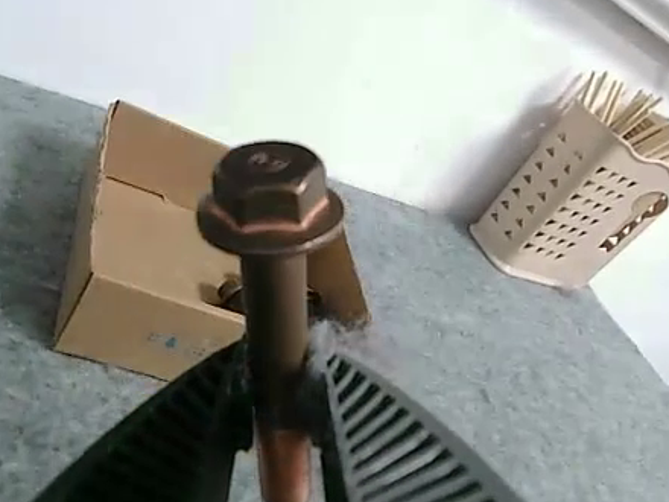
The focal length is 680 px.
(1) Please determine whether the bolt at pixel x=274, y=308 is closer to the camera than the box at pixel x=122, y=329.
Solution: Yep
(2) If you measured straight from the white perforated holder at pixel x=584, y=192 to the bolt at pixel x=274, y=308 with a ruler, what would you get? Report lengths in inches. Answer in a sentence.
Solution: The bolt at pixel x=274, y=308 lies at a distance from the white perforated holder at pixel x=584, y=192 of about 21.8 inches.
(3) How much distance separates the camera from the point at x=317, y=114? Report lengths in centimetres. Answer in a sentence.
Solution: From the viewpoint of this photo, the point at x=317, y=114 is 54.0 centimetres away.
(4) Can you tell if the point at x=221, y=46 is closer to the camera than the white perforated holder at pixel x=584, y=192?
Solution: Yep
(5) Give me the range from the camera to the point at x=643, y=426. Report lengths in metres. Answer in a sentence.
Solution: Along the camera's viewing axis, the point at x=643, y=426 is 0.571 metres out.
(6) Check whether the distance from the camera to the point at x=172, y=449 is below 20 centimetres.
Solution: Yep
